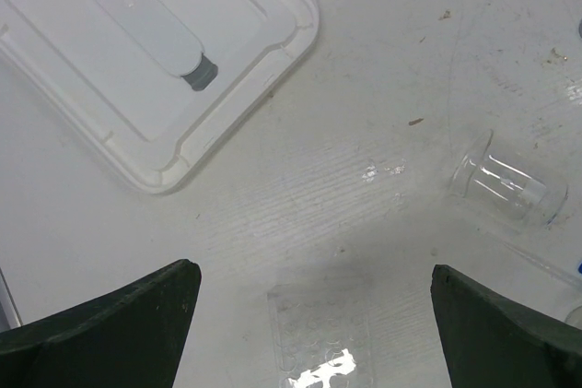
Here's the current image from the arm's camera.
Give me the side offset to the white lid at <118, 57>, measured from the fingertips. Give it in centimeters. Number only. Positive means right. -18.1
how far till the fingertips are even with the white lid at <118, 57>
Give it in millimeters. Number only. 250
